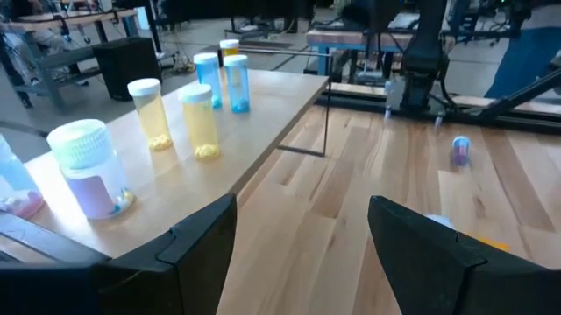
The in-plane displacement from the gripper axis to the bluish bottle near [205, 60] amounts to 9.9 centimeters left and 5.1 centimeters up.
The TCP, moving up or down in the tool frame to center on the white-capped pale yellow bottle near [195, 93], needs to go 2.8 centimeters up.
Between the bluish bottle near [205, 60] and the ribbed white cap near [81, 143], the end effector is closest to the ribbed white cap.
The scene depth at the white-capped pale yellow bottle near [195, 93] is 22.5 centimeters.
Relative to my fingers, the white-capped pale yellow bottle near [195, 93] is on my left.
